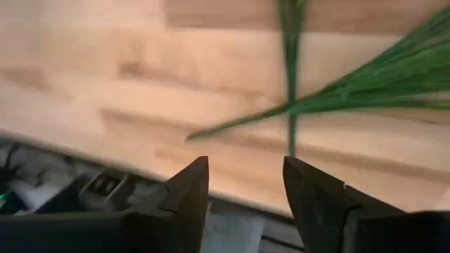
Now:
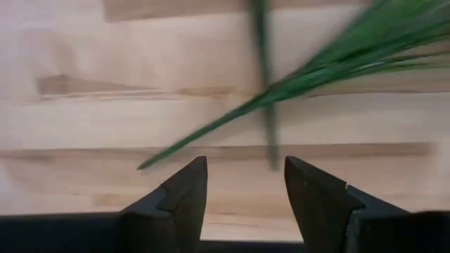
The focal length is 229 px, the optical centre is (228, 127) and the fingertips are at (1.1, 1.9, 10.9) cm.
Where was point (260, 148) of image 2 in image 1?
[281, 144]
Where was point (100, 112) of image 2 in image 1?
[161, 93]
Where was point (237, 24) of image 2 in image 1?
[268, 41]
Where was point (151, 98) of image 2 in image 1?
[197, 89]
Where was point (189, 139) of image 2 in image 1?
[224, 125]
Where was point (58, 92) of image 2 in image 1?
[133, 74]
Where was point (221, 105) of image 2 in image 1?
[251, 103]
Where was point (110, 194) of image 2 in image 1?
[165, 151]
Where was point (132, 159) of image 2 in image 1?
[182, 131]
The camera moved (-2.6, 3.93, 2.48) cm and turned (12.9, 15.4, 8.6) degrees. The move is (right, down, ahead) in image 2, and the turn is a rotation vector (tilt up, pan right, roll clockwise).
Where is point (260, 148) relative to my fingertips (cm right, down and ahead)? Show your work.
Match in image 1: (281, 144)
Lens distortion: small
Without the rotation = (281, 144) rotated by (-12.9, -15.4, -8.6) degrees = (225, 193)
Shift in y = 193 − 148 = 45 px
Pixels from centre = 193 − 127 = 66 px
Depth = (focal length × move down − pixels from centre × move ahead) ÷ shift = (229 × 3.93 − 66 × 2.48) ÷ 45 = (899.97 − 163.68) ÷ 45 = 736.29 ÷ 45 = 16.4 cm
Right of the camera = (x − centre x) × depth ÷ focal length = (260 − 228) × 16.4 ÷ 229 = 2.3 cm
Down from the camera = (y − centre y) × depth ÷ focal length = (148 − 127) × 16.4 ÷ 229 = 1.5 cm
Offset = (right, down, depth) − fingertips = (2.3, 1.5, 16.4) − (1.1, 1.9, 10.9) = (1.2, -0.4, 5.5) cm
Is that point where the fingertips would close? no
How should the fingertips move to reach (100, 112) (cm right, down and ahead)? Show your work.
Match in image 1: (161, 93)
Lens distortion: small
Without the rotation = (161, 93) rotated by (-12.9, -15.4, -8.6) degrees = (86, 161)
Shift in y = 161 − 112 = 49 px
Pixels from centre = 161 − 127 = 34 px
Depth = (focal length × move down − pixels from centre × move ahead) ÷ shift = (229 × 3.93 − 34 × 2.48) ÷ 49 = (899.97 − 84.32) ÷ 49 = 815.65 ÷ 49 = 16.6 cm
Right of the camera = (x − centre x) × depth ÷ focal length = (100 − 228) × 16.6 ÷ 229 = -9.3 cm
Down from the camera = (y − centre y) × depth ÷ focal length = (112 − 127) × 16.6 ÷ 229 = -1.1 cm
Offset = (right, down, depth) − fingertips = (-9.3, -1.1, 16.6) − (1.1, 1.9, 10.9) = (-10.4, -3.0, 5.7) cm
Is that point where the fingertips would close? no
